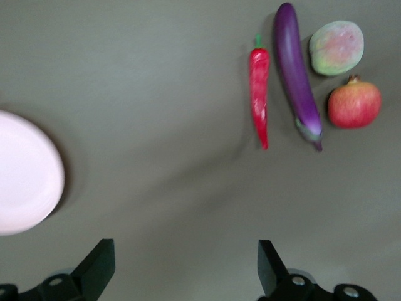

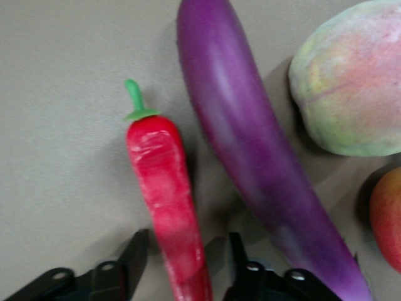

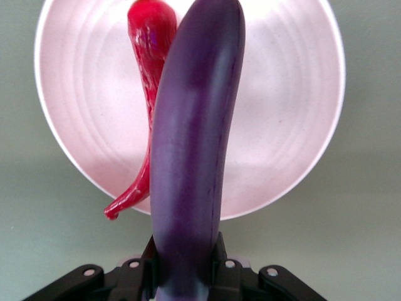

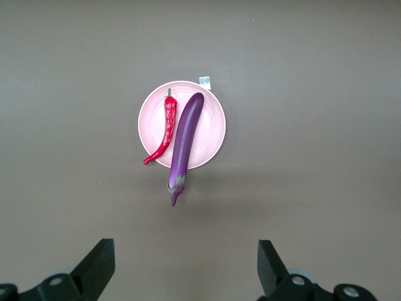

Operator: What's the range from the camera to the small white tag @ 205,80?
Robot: From the look of it, the small white tag @ 205,80 is 21.7 inches from the camera.
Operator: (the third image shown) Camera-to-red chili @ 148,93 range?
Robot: The estimated depth of the red chili @ 148,93 from the camera is 5.9 inches.
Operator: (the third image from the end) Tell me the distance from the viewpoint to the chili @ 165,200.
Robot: The chili @ 165,200 lies at roughly 5.3 inches from the camera.
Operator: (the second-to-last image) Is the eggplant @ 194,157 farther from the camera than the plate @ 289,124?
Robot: Nope
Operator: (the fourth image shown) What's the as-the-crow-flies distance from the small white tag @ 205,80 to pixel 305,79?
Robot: Pixel 305,79 lies at a distance from the small white tag @ 205,80 of about 8.8 inches.
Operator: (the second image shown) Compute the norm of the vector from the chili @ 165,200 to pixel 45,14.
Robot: The Euclidean distance from the chili @ 165,200 to pixel 45,14 measures 4.9 inches.
